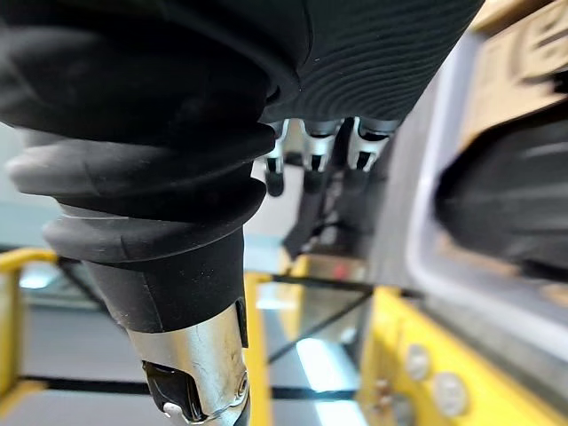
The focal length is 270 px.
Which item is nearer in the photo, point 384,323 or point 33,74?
point 33,74

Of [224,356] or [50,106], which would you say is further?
[224,356]

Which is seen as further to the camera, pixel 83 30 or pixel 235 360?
pixel 235 360

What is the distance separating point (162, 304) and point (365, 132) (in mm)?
110

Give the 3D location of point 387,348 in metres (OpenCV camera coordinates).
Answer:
(0.332, 0.375, 0.803)

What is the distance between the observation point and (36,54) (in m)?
0.036

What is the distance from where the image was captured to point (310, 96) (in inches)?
2.95

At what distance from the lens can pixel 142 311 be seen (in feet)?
0.225

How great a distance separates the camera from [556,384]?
21.20 inches

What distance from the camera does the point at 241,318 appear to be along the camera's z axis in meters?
0.090

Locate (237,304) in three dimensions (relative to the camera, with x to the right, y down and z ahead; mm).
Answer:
(-12, 25, 84)

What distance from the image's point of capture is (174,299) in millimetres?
69

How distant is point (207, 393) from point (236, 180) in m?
0.071

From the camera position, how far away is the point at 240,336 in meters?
0.094

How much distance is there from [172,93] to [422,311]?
1.058 m

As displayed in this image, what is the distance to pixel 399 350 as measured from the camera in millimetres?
751

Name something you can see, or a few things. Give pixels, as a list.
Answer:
- dark housing [506,195]
- bin wall [426,221]
